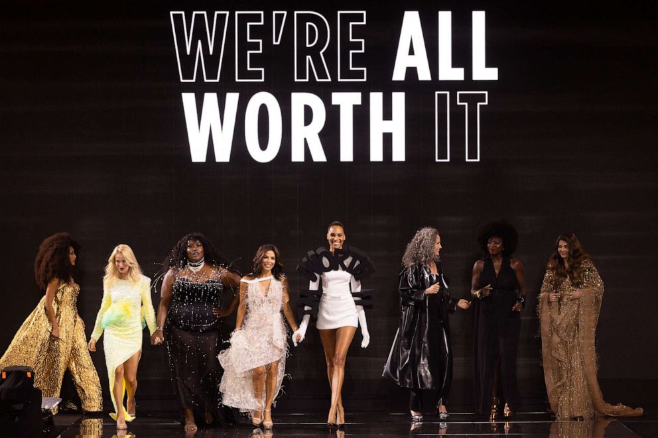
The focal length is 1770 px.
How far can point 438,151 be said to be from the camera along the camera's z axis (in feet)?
63.7

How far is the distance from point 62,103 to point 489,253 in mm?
4998

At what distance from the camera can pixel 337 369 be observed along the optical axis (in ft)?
54.4

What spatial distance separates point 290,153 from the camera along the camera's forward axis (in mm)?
19406

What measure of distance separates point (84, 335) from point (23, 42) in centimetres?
347

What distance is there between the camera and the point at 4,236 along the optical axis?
761 inches

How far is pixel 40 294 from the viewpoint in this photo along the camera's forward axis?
19281 millimetres

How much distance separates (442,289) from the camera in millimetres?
17547

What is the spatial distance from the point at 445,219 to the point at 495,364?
2105 mm

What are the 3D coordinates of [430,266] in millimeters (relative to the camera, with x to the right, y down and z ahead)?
(1015, 469, 17609)

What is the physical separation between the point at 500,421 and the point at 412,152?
3.51 meters

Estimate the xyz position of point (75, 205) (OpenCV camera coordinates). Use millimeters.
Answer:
(-2770, -152, 19344)

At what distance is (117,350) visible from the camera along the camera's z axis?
54.7 ft

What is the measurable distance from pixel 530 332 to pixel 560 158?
194 cm

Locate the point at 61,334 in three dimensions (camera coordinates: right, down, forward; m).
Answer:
(-2.73, 1.19, 18.05)

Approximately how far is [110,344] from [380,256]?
12.2ft

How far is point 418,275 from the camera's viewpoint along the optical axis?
17.5 metres

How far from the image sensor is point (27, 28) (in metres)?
19.5
